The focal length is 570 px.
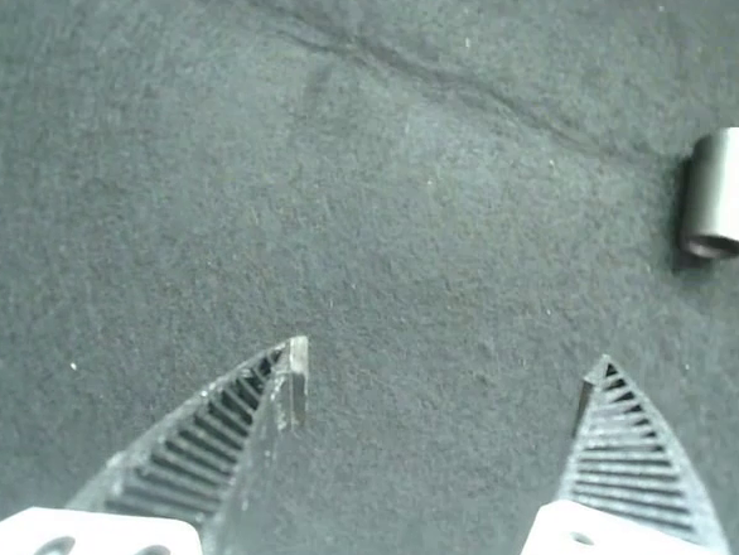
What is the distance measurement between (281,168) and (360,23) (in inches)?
2.25

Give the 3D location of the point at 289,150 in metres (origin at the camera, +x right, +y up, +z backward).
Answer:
(-0.024, 0.039, -0.172)

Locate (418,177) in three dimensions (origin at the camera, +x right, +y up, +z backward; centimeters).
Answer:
(1.5, 3.1, -17.5)

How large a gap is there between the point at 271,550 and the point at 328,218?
0.296 ft

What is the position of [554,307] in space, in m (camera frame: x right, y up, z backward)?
(0.054, -0.009, -0.171)

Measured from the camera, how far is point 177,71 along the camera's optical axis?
174 mm

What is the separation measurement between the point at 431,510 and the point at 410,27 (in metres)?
0.147

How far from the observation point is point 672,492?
0.082 metres

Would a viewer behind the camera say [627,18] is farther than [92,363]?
Yes

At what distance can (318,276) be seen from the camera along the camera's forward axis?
0.539 feet

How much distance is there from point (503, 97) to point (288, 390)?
0.121m

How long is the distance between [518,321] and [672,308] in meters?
0.047

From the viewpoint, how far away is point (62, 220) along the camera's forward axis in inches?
6.28

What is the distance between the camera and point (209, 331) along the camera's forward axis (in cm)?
15.8

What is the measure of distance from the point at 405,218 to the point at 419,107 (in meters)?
0.037

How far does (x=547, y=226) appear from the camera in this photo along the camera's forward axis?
0.176 meters

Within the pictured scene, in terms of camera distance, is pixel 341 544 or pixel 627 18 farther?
pixel 627 18

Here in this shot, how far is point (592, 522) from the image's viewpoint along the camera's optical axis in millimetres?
73

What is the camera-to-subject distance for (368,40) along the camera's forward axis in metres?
0.184

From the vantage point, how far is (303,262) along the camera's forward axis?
16.5cm
